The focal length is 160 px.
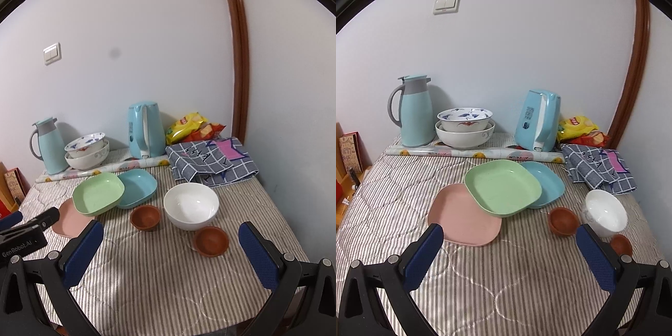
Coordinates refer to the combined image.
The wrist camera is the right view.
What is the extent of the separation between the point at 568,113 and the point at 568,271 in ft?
1.949

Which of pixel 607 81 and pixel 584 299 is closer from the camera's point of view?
pixel 584 299

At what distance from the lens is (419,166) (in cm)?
41.8

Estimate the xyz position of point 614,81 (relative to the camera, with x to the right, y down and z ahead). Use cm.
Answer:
(49.4, -40.6, 51.4)

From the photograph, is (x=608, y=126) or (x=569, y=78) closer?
(x=569, y=78)

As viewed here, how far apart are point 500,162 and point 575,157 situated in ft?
0.752

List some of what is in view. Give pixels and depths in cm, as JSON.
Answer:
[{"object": "striped table", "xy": [383, 207], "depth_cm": 29.3}]

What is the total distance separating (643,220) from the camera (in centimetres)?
34.3

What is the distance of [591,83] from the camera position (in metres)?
0.531

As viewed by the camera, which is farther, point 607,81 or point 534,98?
point 607,81

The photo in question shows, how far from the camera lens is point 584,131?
539 millimetres

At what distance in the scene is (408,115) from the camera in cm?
42.2

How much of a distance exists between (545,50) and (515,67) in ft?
0.448

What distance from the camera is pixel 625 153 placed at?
602 millimetres

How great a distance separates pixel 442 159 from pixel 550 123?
32.9cm

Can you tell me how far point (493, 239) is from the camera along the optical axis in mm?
281

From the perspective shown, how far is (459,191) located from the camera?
346 millimetres

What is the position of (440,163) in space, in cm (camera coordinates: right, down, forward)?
(-18.5, -1.6, 44.2)
